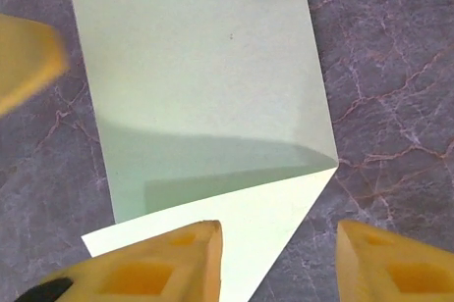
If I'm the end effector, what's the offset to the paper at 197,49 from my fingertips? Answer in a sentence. Measured from the fingertips in the gripper frame, the paper at 197,49 lies 3.4 centimeters left, 2.1 centimeters up and 8.1 centimeters forward.
